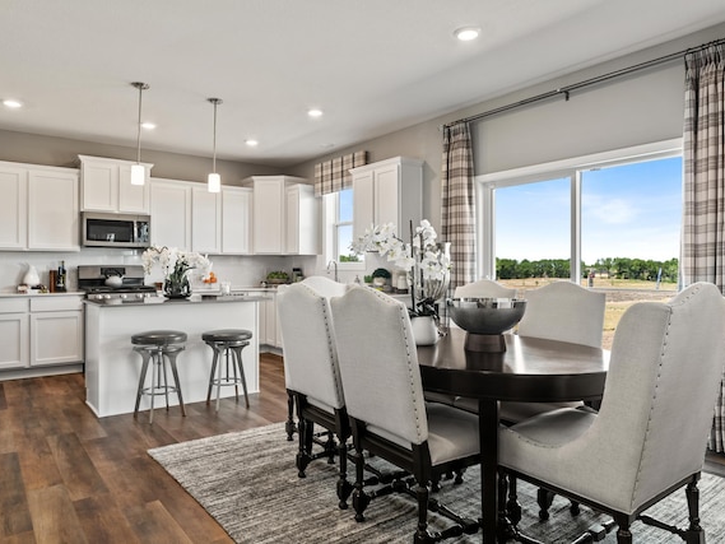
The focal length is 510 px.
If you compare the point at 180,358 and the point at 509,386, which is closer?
the point at 509,386

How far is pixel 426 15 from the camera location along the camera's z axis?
10.2 feet

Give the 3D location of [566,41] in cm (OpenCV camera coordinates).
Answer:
(136, -154, 346)

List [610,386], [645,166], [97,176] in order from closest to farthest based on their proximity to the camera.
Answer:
[610,386] < [645,166] < [97,176]

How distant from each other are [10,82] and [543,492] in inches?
191

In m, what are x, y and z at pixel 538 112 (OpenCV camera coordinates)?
(1.45, -1.31, 4.25)

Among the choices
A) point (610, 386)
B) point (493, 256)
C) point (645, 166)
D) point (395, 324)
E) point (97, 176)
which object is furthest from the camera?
point (97, 176)

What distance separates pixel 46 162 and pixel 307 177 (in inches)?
126

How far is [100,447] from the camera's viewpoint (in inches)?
126

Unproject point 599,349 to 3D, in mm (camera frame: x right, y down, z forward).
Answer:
(1097, 360, 2392)

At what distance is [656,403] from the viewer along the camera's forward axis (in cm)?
152

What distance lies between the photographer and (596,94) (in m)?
3.84

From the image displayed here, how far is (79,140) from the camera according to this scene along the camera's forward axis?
608 centimetres

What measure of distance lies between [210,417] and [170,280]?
1206 millimetres

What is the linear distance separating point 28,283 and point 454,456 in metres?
5.40

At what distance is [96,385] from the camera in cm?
399

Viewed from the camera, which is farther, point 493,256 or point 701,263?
point 493,256

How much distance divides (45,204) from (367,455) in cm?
470

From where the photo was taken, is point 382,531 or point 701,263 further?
point 701,263

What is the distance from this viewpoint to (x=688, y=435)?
5.66ft

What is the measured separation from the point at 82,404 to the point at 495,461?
3.71 metres

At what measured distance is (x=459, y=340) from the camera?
265cm

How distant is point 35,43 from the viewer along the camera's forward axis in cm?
347
